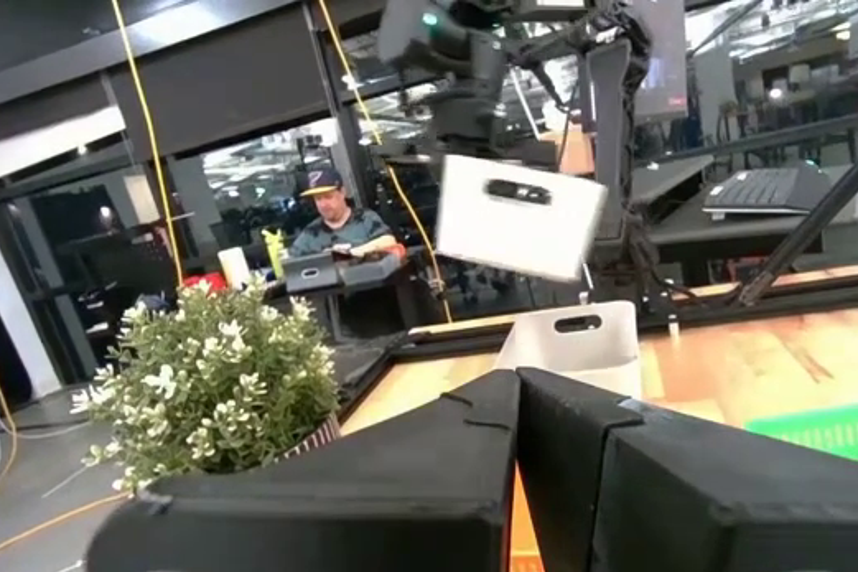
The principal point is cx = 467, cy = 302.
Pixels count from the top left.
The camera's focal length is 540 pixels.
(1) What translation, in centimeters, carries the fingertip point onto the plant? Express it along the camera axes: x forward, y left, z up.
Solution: [22.9, 17.3, -4.1]
